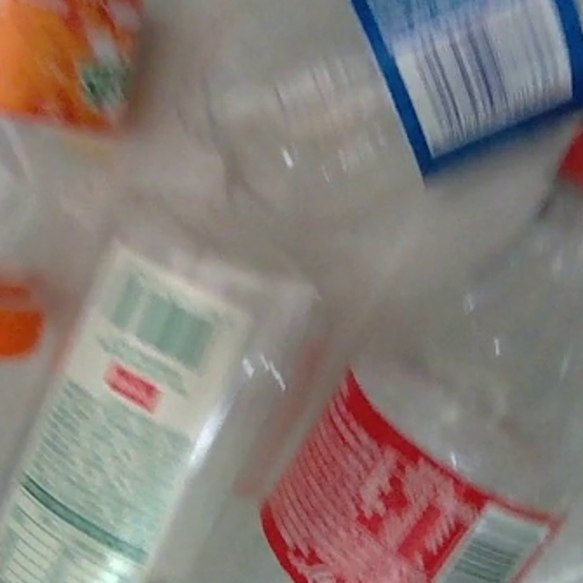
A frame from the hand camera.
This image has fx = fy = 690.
**Suppose someone exchanges the positions of the blue-labelled bottle located at [441, 44] and the orange-capped bottle located at [7, 98]; where would the blue-labelled bottle located at [441, 44] sit relative to the orange-capped bottle located at [7, 98] in the photo, right or left?**
Left

**Would it be wrong to deny that the blue-labelled bottle located at [441, 44] is to the right of the orange-capped bottle located at [7, 98], from the camera's perspective?**
Yes

